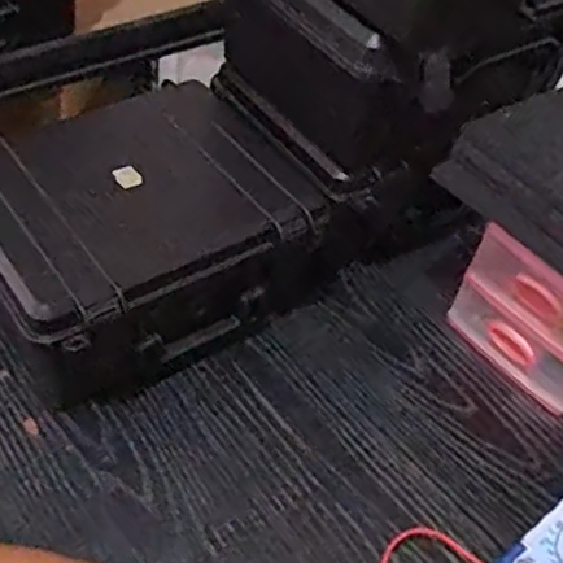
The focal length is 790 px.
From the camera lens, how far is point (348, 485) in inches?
24.53

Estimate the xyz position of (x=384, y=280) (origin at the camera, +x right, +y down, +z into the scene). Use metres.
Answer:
(0.094, 0.000, 0.751)

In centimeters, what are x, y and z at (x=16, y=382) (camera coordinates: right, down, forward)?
(-22.0, 8.4, 64.0)

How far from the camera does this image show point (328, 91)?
72.7cm

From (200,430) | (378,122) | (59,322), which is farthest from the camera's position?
(378,122)

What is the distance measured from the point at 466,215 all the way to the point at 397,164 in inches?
4.83

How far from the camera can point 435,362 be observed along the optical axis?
715mm

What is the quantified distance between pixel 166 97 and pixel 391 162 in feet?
0.702

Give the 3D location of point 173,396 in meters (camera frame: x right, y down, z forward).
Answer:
(-0.088, 0.093, 0.638)

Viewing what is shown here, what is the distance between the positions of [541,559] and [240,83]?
0.491m

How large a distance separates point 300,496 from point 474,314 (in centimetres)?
23.9

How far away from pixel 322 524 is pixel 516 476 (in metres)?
0.167

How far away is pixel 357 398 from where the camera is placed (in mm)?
675

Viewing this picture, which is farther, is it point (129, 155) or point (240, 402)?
point (129, 155)

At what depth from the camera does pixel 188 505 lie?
587 millimetres

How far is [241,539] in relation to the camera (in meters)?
0.578

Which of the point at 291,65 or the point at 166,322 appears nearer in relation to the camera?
the point at 166,322

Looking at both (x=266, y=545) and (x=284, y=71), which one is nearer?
(x=266, y=545)

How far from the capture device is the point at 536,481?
64.9cm

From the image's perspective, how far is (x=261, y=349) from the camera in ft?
2.214

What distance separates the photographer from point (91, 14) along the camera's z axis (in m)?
0.892

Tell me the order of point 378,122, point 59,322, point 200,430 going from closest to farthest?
point 59,322 → point 200,430 → point 378,122

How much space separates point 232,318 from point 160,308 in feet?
0.235
